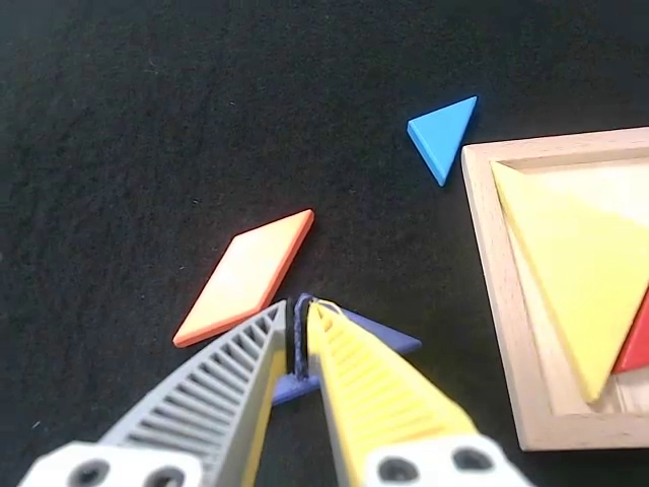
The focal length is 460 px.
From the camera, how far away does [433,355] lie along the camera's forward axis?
168mm

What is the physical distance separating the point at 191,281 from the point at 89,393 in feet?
0.189

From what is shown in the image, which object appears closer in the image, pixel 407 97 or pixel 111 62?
pixel 407 97

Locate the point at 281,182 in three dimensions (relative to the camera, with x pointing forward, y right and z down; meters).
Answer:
(0.210, -0.015, -0.026)

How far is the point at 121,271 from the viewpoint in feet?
0.668

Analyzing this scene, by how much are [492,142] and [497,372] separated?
99mm

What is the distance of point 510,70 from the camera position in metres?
0.219

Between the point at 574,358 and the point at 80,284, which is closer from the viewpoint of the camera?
the point at 574,358

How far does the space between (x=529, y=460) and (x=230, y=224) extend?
143 mm

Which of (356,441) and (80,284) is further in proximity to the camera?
(80,284)

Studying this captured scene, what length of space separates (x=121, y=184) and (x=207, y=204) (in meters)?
0.047

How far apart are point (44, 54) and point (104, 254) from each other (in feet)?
0.487

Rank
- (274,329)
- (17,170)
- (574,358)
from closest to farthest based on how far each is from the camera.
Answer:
(274,329)
(574,358)
(17,170)

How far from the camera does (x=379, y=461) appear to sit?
0.246 feet

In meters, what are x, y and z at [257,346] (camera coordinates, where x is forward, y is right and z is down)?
(0.112, -0.014, 0.026)

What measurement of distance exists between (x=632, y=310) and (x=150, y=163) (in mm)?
211

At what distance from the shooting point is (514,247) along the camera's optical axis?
7.03 inches

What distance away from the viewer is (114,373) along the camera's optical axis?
0.185 metres

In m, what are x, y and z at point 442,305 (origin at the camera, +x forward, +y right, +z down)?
(0.175, 0.049, 0.026)

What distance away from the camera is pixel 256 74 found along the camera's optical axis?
242mm

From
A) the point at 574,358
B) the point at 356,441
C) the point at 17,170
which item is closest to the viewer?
the point at 356,441

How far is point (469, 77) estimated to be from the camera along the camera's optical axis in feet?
0.726

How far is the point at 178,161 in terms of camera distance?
0.224 meters
